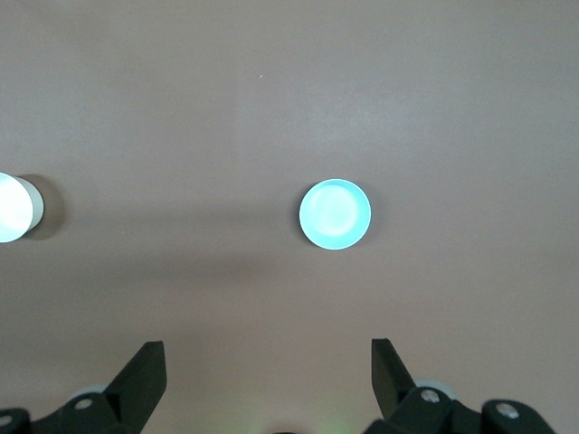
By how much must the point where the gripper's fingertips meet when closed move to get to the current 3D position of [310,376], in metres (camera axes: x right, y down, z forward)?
(0.048, 0.250, 0.519)

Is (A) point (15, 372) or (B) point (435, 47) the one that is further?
(A) point (15, 372)

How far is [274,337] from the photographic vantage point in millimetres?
669

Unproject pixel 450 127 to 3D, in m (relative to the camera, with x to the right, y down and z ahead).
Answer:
(0.273, -0.158, 0.600)

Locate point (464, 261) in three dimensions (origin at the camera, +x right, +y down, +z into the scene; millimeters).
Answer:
(318, 80, 641)

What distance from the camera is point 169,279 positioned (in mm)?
650

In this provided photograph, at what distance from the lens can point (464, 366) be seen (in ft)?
2.22

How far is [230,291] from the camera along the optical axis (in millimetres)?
653

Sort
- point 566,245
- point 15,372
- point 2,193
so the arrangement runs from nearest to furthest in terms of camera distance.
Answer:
point 2,193 < point 566,245 < point 15,372

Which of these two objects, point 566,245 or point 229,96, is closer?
point 229,96

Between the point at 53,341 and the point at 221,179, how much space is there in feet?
1.50

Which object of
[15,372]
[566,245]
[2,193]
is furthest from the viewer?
[15,372]

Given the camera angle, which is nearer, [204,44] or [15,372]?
[204,44]

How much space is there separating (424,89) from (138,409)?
0.61m

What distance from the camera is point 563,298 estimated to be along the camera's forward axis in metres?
0.65

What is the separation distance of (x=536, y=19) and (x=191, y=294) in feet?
2.49

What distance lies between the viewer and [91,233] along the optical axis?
0.64m

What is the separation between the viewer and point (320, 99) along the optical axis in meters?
0.59

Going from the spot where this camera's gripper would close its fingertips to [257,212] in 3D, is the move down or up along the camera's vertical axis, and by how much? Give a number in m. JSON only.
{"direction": "up", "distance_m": 0.070}

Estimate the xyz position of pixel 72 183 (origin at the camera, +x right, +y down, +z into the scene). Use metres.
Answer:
(-0.391, -0.063, 0.620)

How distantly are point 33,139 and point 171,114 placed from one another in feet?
0.82

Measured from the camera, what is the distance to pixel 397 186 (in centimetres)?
61.9

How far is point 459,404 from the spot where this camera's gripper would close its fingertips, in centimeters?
8.4

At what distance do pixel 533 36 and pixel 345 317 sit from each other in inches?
22.85

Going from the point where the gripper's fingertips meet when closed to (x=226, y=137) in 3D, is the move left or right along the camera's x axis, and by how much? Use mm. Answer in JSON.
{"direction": "left", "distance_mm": 102}

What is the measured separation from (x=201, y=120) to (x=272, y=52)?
0.543 ft

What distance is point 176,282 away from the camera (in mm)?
651
